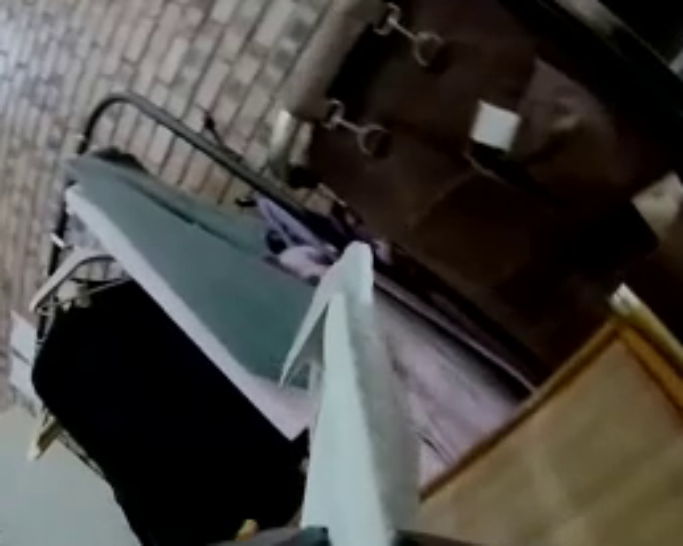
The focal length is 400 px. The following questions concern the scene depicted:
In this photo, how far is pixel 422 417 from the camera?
22.31 inches

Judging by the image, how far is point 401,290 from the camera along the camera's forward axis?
1.936 feet

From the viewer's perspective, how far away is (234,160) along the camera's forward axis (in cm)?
67.3

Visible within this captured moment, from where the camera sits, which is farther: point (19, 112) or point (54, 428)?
point (19, 112)

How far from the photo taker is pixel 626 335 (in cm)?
31.0

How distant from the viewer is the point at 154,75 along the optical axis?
900 mm

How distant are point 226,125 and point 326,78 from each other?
0.59 m

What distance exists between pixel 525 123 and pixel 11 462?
207.5 centimetres

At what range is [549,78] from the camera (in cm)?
30.4

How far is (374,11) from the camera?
1.131 ft

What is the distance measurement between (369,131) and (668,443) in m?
0.38

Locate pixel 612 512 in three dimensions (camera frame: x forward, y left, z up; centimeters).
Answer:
(21.6, -19.3, -16.5)

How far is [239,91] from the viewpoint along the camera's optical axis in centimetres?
86.2

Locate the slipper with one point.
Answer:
(364,443)

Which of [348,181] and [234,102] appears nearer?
[348,181]

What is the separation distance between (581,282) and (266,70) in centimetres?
75.6

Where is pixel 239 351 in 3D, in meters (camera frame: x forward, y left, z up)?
(0.471, 0.125, -0.093)

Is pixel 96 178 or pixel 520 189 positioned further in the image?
pixel 96 178
